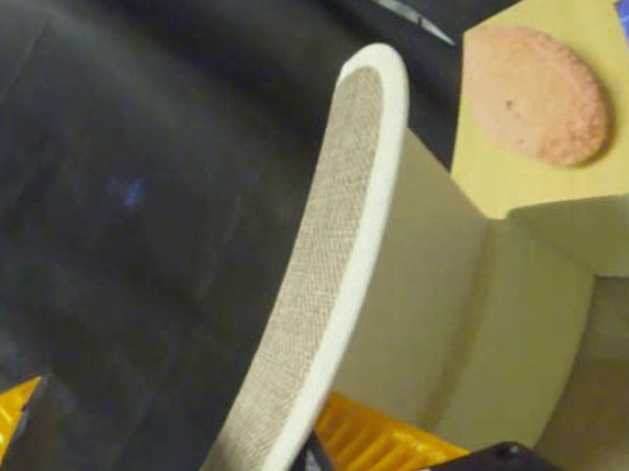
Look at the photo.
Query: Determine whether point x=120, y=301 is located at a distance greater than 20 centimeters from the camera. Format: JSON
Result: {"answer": true}
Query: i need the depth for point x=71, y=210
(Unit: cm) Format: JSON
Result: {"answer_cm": 51.4}
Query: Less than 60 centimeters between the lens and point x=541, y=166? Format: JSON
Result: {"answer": true}
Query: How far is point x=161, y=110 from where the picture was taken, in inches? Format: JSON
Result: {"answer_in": 21.4}
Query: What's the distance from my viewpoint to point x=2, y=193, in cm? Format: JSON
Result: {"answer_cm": 48.4}
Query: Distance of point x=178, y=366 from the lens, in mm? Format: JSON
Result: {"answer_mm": 557}
